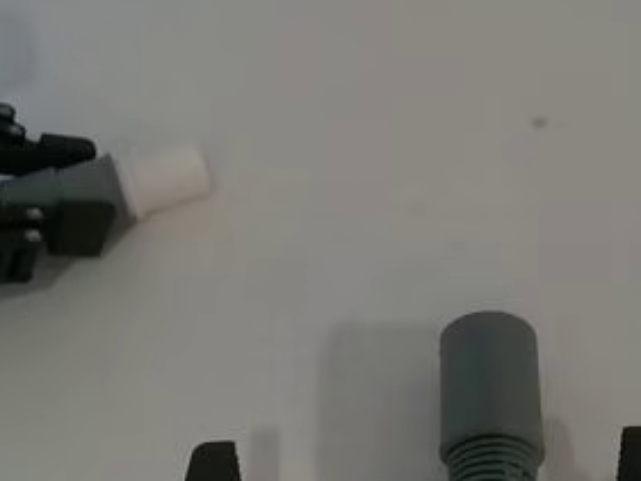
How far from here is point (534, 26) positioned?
1.170 feet

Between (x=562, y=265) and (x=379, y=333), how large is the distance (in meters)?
0.064

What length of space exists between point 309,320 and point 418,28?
0.140 metres

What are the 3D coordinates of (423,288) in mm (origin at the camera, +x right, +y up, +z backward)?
(34, -16, -293)

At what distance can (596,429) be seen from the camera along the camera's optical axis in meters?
0.257

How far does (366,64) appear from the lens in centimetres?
35.6

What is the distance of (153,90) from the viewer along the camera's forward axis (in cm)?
36.6

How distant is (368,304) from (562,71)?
0.125 m

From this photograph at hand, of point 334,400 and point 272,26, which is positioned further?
point 272,26

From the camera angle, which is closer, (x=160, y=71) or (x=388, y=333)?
(x=388, y=333)

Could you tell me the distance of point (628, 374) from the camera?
266 mm

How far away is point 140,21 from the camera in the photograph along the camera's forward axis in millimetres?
392

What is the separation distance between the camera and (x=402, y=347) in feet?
0.922

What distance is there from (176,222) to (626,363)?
6.33 inches

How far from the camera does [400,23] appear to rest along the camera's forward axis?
0.368 meters

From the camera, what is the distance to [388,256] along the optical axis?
0.991 ft

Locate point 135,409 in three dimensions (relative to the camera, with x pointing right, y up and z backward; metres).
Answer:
(-0.057, -0.053, -0.282)

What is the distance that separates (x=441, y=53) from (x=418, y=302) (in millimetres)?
115

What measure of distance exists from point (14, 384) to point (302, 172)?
0.396 ft

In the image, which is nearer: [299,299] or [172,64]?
[299,299]

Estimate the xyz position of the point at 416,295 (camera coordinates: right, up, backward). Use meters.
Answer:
(0.032, -0.018, -0.291)
